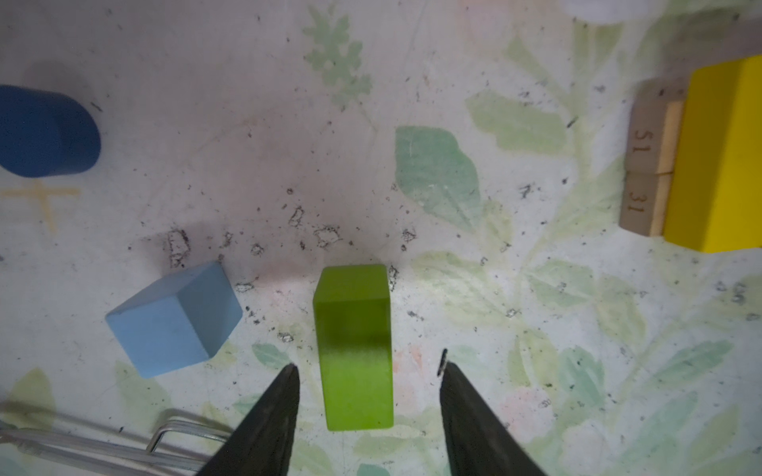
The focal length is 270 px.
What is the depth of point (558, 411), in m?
0.153
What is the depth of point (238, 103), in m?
0.109
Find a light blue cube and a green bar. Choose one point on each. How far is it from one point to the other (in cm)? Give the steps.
Light blue cube: pixel (173, 319), depth: about 10.1 cm
Green bar: pixel (352, 342), depth: about 10.7 cm
Offset across the image: about 6.8 cm
Depth offset = 10.7 - 10.1 = 0.6 cm
Distance = sqrt(offset across the image^2 + depth offset^2) = sqrt(6.8^2 + 0.6^2) = 6.8 cm
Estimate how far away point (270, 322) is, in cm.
13.6
